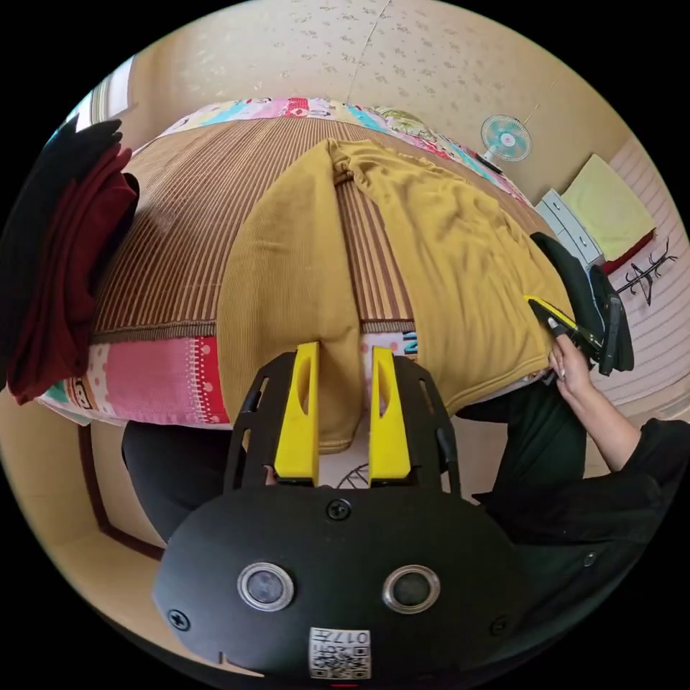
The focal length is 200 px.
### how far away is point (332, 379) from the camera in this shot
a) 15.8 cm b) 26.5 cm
b

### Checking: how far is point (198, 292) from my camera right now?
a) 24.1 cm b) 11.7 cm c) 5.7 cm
a

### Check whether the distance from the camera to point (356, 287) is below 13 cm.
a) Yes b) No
b

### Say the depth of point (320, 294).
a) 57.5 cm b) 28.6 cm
b

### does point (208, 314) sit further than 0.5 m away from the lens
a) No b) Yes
a

